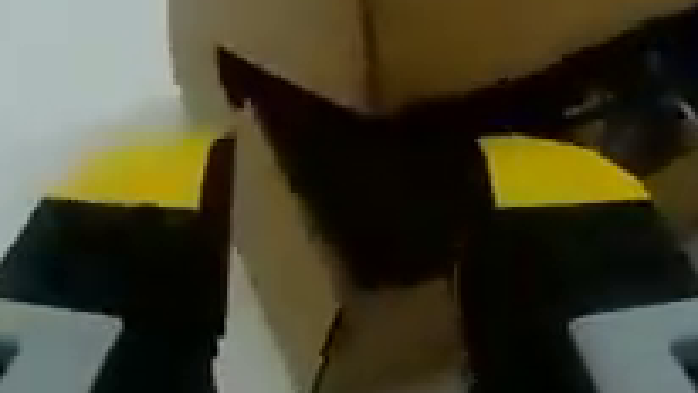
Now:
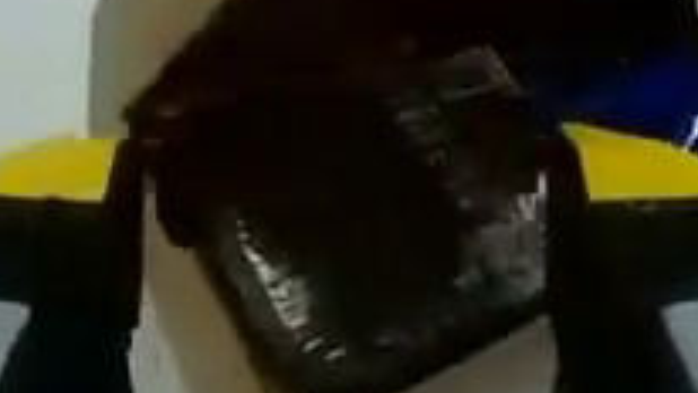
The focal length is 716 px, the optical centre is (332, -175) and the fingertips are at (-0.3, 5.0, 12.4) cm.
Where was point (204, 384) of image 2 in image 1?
[278, 300]
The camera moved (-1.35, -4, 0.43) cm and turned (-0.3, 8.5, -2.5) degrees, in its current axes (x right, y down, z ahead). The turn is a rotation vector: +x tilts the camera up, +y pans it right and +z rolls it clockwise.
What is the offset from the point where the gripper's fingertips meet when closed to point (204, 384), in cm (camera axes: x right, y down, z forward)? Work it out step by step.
Match in image 1: (278, 300)
Lens distortion: too large to triangulate
Estimated depth: about 17.8 cm
Right of the camera: about -4.2 cm
Down from the camera: about 18.3 cm
From the fingertips = (right, down, depth) - fingertips = (-4.2, 18.3, 17.8) - (-0.3, 5.0, 12.4) = (-3.9, 13.3, 5.4) cm
Between the fingers? no
